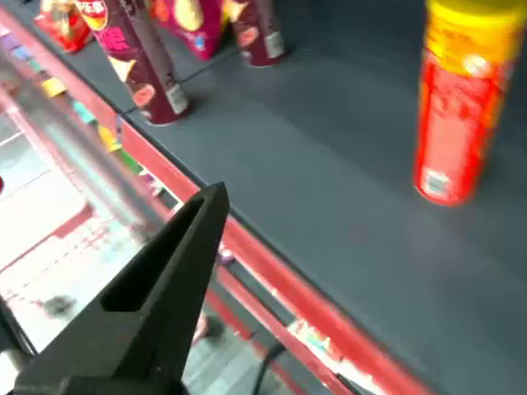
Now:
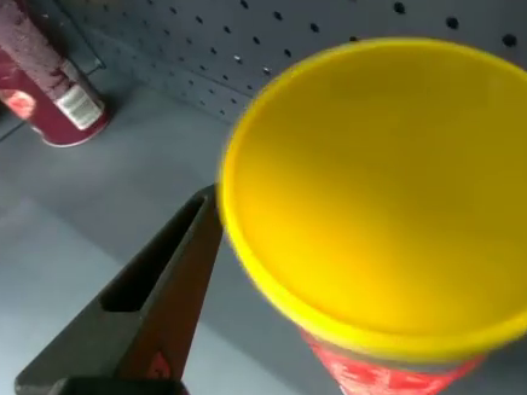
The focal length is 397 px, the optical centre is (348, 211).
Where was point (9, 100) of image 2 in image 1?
[242, 33]
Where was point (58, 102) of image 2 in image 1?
[268, 37]
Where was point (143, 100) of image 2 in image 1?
[304, 49]
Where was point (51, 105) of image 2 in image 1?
[263, 39]
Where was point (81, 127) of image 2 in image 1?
[272, 56]
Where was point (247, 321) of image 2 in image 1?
[365, 155]
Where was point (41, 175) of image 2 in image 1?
[246, 80]
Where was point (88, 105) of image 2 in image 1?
[279, 43]
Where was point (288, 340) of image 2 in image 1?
[387, 165]
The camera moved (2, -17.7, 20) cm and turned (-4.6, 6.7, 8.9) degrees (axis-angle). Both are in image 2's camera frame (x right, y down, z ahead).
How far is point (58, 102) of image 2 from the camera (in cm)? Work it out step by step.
Match in image 1: (268, 37)
Lens distortion: small
Corrected for the turn = (268, 37) rotated by (4.6, -6.7, -8.9) degrees = (183, 10)
Parallax in x = 183 - 58 = 125 px
Pixels from centre = 183 - 348 = -165 px
Depth = (focal length · move right - pixels from centre · move ahead) / parallax = (397 · 2 - (-165) · 20) / 125 = (794 - (-3300)) / 125 = 4094 / 125 = 32.8 cm
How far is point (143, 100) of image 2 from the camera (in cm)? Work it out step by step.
Match in image 1: (304, 49)
Lens distortion: small
Corrected for the turn = (304, 49) rotated by (4.6, -6.7, -8.9) degrees = (225, 19)
Parallax in x = 225 - 143 = 82 px
Pixels from centre = 225 - 348 = -123 px
Depth = (focal length · move right - pixels from centre · move ahead) / parallax = (397 · 2 - (-123) · 20) / 82 = (794 - (-2460)) / 82 = 3254 / 82 = 39.7 cm
